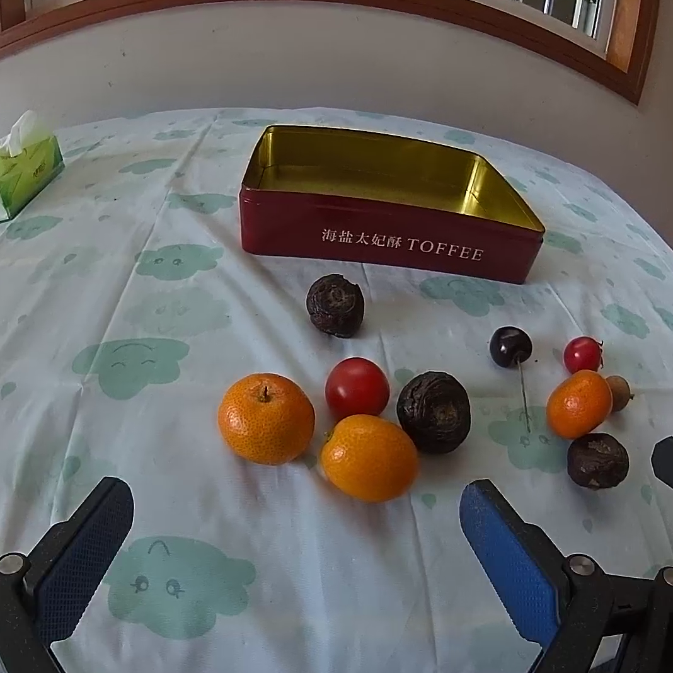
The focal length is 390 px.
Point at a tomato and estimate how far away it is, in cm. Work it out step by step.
Position in the image: (355, 385)
Edge pixels: (325, 391), (387, 383)
Apparent size = √((387 − 325)² + (391 − 383)²) = 63 px
Actual size ≈ 3.0 cm
Depth = focal length × actual size ÷ apparent size = 390 × 3.0 ÷ 63 = 18.6 cm
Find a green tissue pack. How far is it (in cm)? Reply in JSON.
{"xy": [22, 164], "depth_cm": 31.7}
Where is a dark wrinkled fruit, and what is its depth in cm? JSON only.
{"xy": [435, 414], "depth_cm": 17.0}
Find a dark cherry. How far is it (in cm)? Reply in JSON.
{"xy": [508, 346], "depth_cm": 20.7}
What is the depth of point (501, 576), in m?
0.076
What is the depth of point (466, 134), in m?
0.549
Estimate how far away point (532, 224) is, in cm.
26.5
